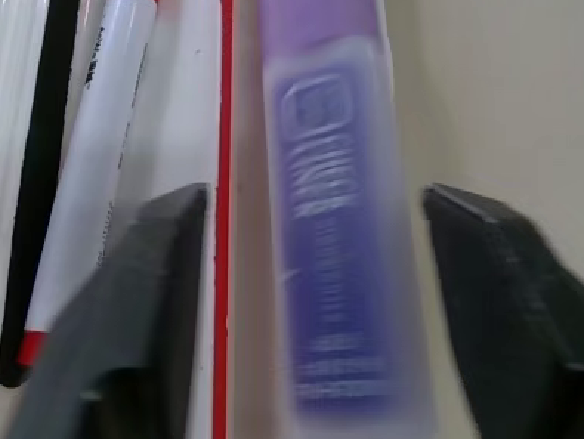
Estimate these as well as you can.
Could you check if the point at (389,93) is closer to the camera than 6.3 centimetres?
no
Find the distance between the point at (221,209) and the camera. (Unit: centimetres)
about 14 centimetres
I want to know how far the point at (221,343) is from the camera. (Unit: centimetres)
about 13 centimetres
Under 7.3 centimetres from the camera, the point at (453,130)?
no
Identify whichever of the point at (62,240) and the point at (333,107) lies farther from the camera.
the point at (62,240)
